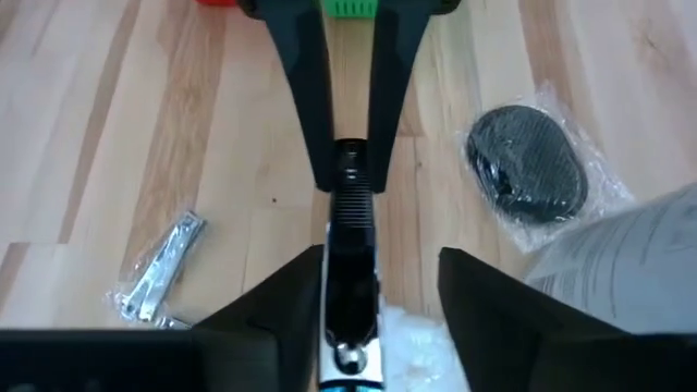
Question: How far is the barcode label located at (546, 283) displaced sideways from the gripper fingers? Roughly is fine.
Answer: Right: 0.09 meters.

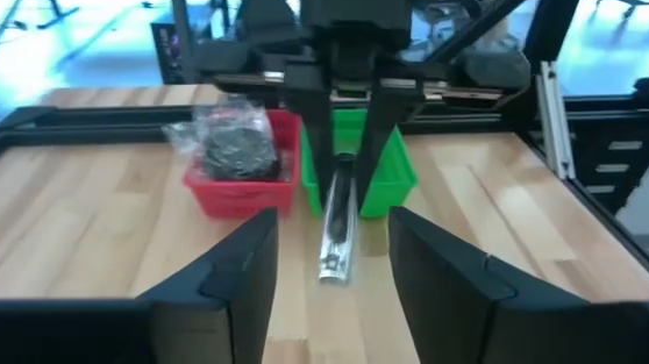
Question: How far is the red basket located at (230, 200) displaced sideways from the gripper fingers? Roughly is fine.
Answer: Left: 0.09 meters.

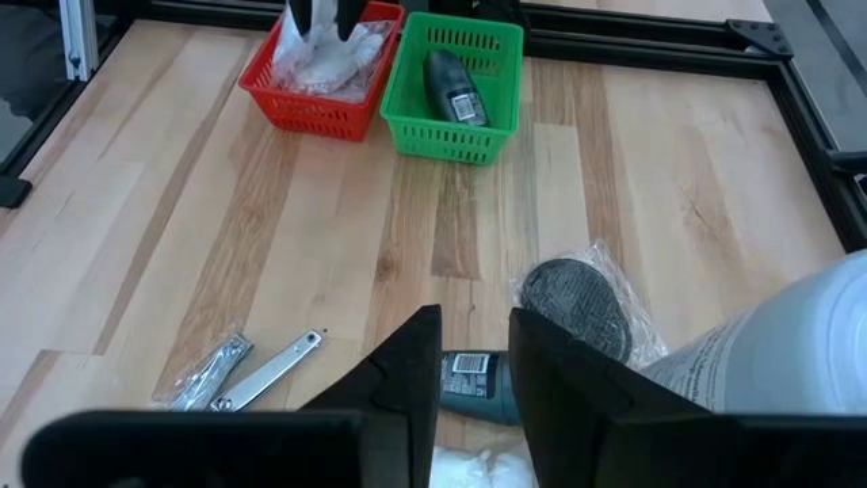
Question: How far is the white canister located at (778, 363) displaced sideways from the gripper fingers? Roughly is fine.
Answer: Right: 0.08 meters.

